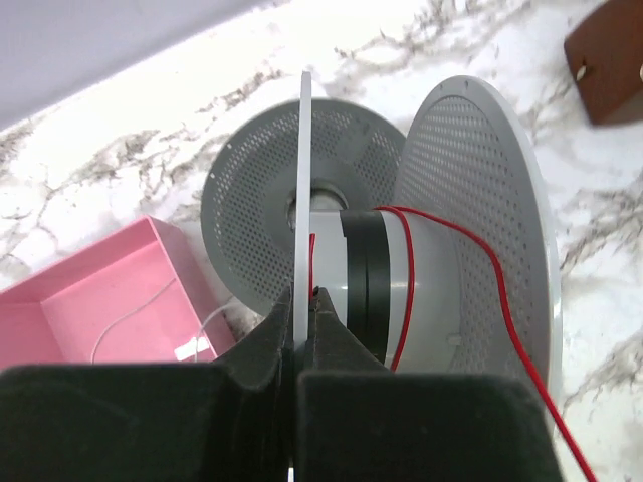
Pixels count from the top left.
<question>What's the front-to-back distance from the point at (453,250) to the point at (85,82), relative to the camera?</question>
<answer>259 millimetres</answer>
<question>which one is more distant the point at (108,35) or the point at (486,108)</question>
<answer>the point at (108,35)</answer>
<question>How far back from the lens is the point at (598,59)?</question>
<answer>378 millimetres</answer>
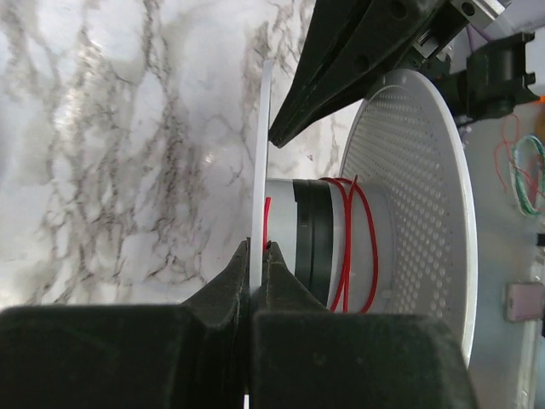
<question>What's the front-to-back distance from the point at (380,91) to the point at (225,171), relative to the camera?</question>
<answer>148 millimetres</answer>
<question>which one is more distant the point at (67,48) or the point at (292,112)</question>
<answer>the point at (67,48)</answer>
<question>How far back from the lens is the point at (272,16)?</question>
<answer>365 millimetres</answer>
